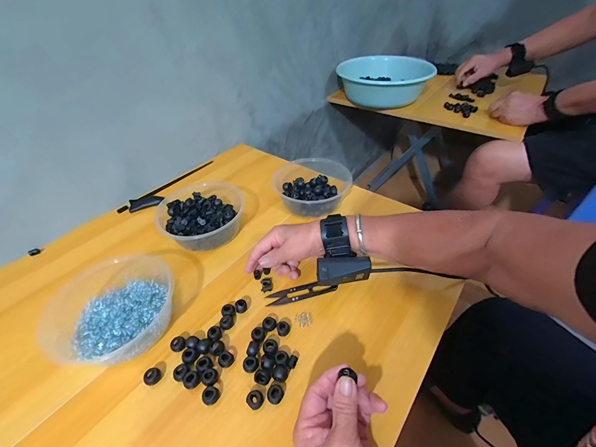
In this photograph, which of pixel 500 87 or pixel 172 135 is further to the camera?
pixel 500 87

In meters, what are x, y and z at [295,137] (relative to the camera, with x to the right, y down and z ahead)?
(-0.006, -0.276, 0.901)

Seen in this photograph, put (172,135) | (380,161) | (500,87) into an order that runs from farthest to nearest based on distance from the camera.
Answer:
(380,161)
(500,87)
(172,135)

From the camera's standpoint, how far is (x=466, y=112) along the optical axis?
2.467 ft

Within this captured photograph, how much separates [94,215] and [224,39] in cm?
43.4

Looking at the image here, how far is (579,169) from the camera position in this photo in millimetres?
605

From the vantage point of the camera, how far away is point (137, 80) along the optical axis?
1.685 feet

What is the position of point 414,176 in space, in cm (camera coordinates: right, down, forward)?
(53.0, -21.5, 127.8)

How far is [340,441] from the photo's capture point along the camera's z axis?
0.212 meters

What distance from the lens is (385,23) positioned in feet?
3.371

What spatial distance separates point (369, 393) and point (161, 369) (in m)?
0.231

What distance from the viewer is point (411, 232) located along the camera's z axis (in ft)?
1.084

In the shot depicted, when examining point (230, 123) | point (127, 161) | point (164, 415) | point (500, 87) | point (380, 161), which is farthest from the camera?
point (380, 161)

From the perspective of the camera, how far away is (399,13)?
1.049 meters

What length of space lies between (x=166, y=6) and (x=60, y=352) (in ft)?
1.821

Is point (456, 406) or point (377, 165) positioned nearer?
point (456, 406)

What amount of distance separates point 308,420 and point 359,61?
940 millimetres

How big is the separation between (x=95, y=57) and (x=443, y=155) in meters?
1.232

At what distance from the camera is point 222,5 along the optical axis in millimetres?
545

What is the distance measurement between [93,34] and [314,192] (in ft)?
1.419

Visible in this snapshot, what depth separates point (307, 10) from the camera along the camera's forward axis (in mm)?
718

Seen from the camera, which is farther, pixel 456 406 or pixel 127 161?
pixel 456 406

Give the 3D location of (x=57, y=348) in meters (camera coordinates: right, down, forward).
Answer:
(-0.273, 0.141, 0.319)
